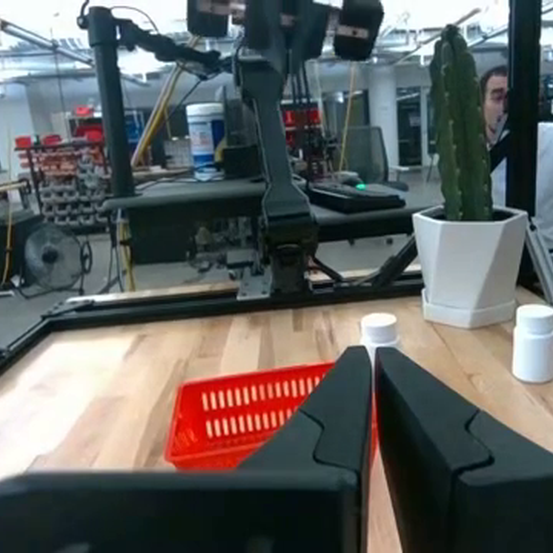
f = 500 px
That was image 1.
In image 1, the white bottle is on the right.
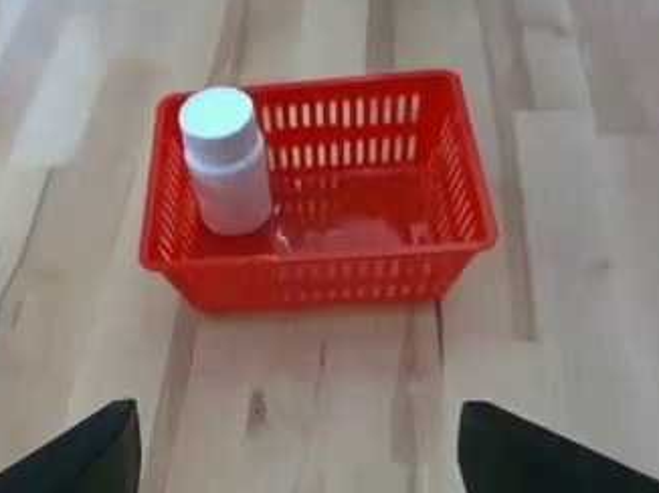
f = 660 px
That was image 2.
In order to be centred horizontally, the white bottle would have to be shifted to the right.
